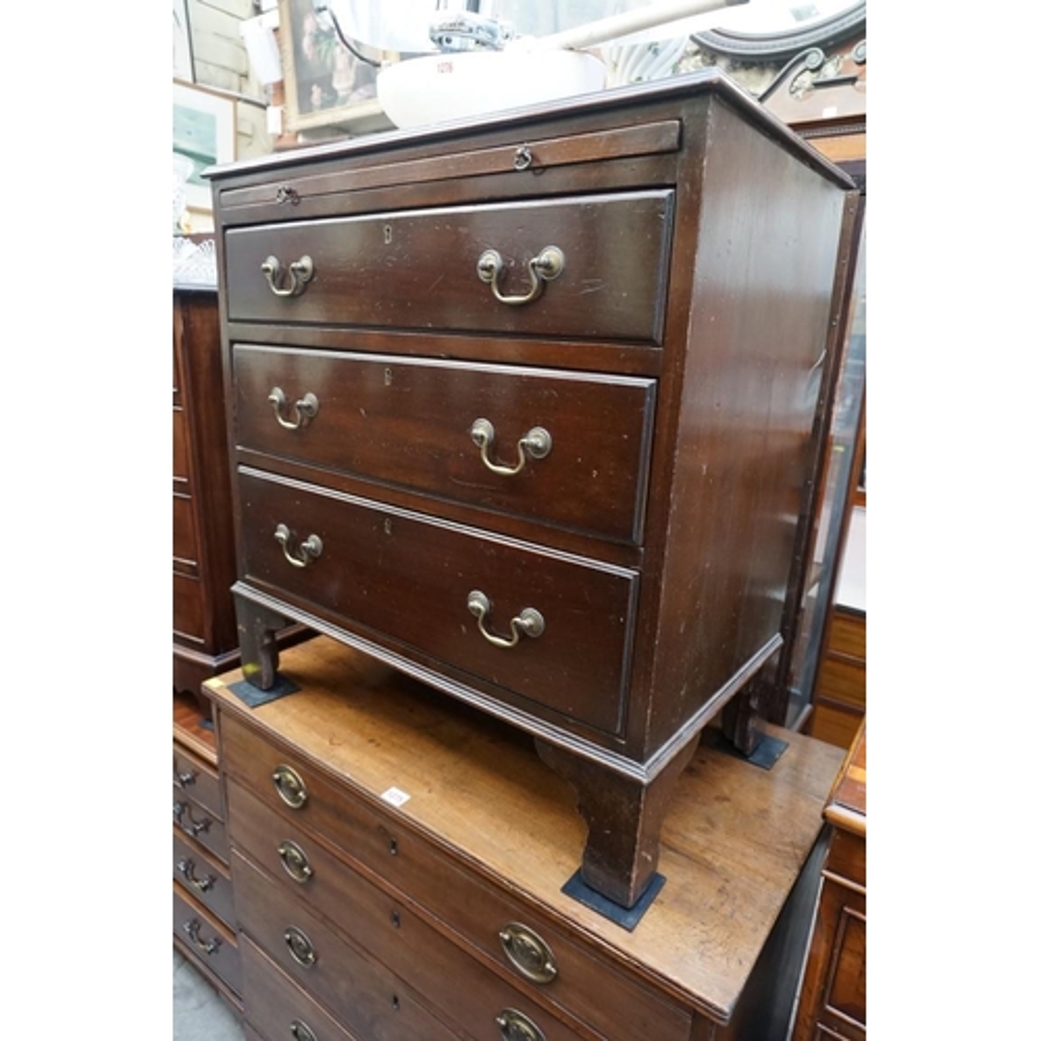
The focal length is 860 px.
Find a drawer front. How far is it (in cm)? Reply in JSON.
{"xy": [450, 267], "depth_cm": 96.7}
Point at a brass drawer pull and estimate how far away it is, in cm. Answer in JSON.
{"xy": [536, 267], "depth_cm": 88.0}
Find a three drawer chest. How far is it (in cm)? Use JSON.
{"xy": [540, 415], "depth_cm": 92.0}
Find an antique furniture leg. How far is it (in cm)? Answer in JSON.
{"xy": [619, 819], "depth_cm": 96.2}
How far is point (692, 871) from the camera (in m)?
1.055
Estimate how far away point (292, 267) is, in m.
1.131
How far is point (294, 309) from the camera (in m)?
1.160
